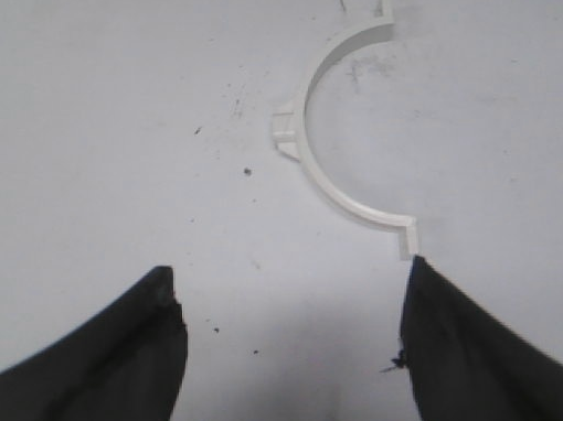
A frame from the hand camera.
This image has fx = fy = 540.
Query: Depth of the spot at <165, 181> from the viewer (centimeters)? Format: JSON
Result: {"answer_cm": 30.6}
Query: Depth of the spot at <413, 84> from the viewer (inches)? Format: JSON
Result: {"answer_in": 12.4}
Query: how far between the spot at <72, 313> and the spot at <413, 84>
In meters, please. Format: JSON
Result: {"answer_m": 0.228}
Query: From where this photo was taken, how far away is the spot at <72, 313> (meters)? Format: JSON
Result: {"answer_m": 0.292}
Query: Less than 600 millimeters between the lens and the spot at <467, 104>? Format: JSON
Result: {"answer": true}
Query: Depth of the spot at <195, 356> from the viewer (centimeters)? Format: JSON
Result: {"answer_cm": 28.6}
